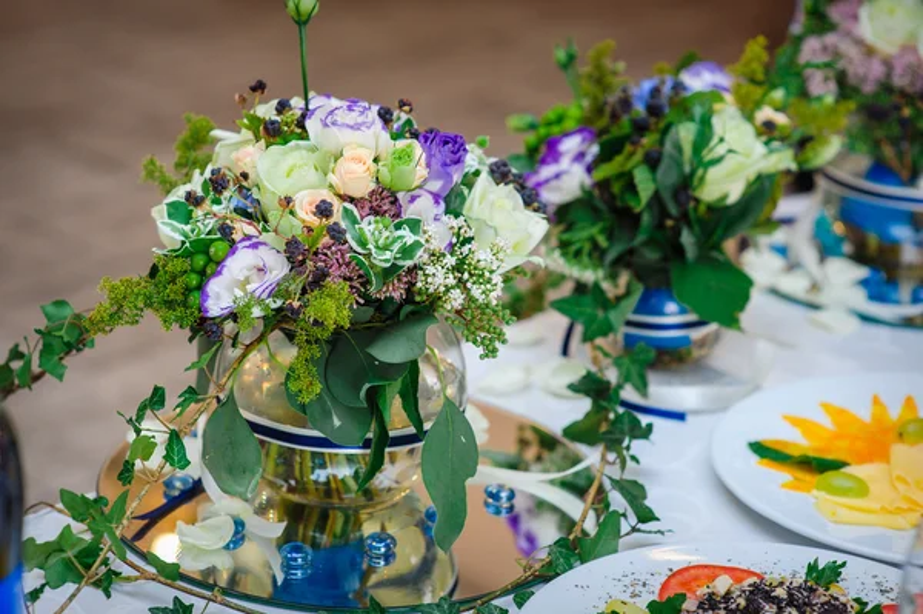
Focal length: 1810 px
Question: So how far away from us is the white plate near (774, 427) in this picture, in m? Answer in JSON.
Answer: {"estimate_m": 1.50}

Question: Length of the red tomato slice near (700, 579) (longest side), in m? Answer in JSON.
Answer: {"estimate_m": 0.07}

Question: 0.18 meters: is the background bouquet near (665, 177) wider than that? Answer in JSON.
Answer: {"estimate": true}

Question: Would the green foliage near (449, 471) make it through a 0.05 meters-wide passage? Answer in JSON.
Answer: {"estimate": true}

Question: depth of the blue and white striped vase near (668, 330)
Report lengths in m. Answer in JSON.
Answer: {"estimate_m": 1.59}

